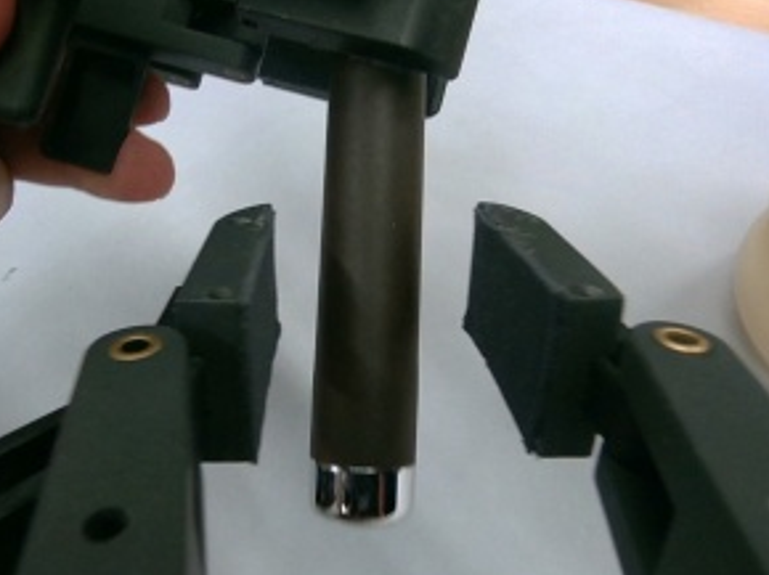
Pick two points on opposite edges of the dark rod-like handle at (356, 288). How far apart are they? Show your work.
Real size: about 1.7 cm
Opposite edges: (319, 287), (417, 291)
Size in the image = sqrt((417 - 319)^2 + (291 - 287)^2) = 98 px
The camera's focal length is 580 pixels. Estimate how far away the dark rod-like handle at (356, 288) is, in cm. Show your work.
Depth = focal length * real size / size in the image = 580 * 1.7 / 98 = 10.1 cm
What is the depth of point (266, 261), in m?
0.092
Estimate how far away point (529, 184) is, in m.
0.251
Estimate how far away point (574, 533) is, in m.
0.157
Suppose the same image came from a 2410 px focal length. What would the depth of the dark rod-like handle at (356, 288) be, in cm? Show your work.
Depth = focal length * real size / size in the image = 2410 * 1.7 / 98 = 41.8 cm
